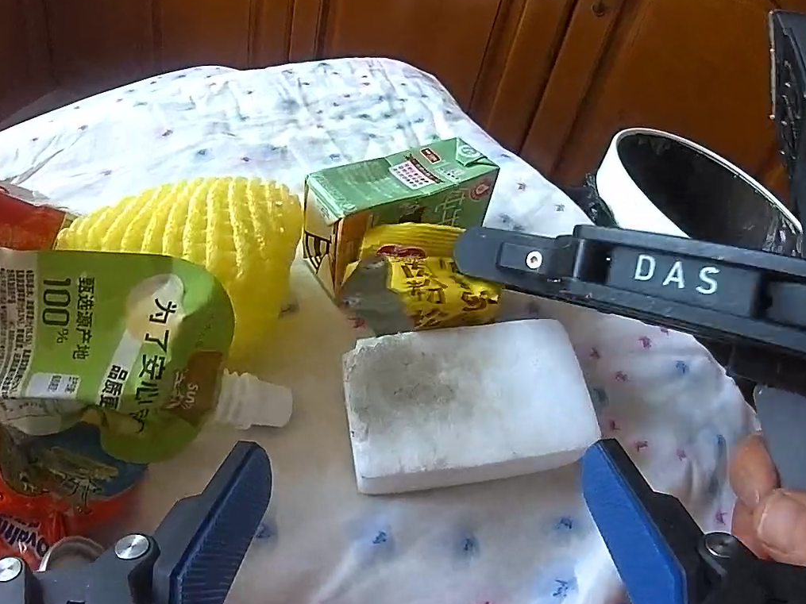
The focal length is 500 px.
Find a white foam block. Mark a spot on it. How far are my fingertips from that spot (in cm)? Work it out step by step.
Where the fingertips would meet: at (423, 434), depth ≈ 13.1 cm
White foam block: at (474, 402), depth ≈ 15.6 cm
Ahead = object depth - fingertip depth = 15.6 - 13.1 = 2.5 cm
Right of the fingertips ≈ 1.6 cm
Down from the fingertips ≈ -0.3 cm
Total distance = sqrt(ahead^2 + right^2 + down^2) = sqrt(2.5^2 + 1.6^2 + (-0.3)^2) = 3.0 cm
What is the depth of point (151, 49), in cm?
84.0
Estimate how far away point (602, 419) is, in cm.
19.8
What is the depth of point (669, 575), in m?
0.067
